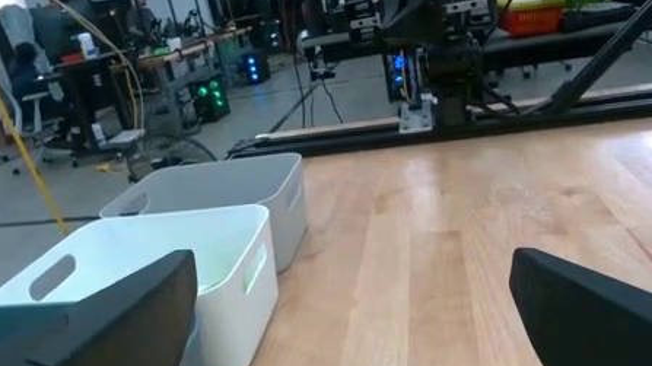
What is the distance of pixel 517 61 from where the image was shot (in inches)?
42.11

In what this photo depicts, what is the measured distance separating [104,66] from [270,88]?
5.298 ft

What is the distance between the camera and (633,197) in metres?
0.468

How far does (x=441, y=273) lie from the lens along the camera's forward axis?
408 mm

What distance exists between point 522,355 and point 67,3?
4807mm

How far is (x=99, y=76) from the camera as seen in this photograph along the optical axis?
4.203m

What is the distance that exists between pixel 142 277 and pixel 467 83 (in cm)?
69.2

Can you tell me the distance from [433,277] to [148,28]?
458.1 cm

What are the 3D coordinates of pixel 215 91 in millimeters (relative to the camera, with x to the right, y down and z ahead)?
(-1076, -888, 4535)

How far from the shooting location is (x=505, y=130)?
27.69 inches

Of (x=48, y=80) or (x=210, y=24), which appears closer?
(x=48, y=80)

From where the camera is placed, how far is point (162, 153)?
2951 millimetres

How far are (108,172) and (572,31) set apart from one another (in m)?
3.749

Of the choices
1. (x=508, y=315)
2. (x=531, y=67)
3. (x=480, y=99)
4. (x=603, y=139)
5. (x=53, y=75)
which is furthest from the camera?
(x=53, y=75)

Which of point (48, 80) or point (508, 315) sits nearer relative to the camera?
point (508, 315)

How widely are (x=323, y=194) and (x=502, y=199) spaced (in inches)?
8.62

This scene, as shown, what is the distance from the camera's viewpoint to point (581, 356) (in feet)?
0.277

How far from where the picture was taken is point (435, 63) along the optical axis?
2.260ft

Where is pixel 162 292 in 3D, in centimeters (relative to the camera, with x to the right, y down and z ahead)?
(-3.0, 2.0, 8.6)

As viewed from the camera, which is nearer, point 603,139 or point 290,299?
point 290,299

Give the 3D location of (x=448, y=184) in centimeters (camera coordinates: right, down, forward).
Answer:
(14.7, 0.2, 57.6)

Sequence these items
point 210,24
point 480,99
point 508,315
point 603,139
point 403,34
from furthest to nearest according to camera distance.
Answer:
point 210,24, point 480,99, point 603,139, point 403,34, point 508,315

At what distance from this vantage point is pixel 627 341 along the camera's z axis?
74 millimetres
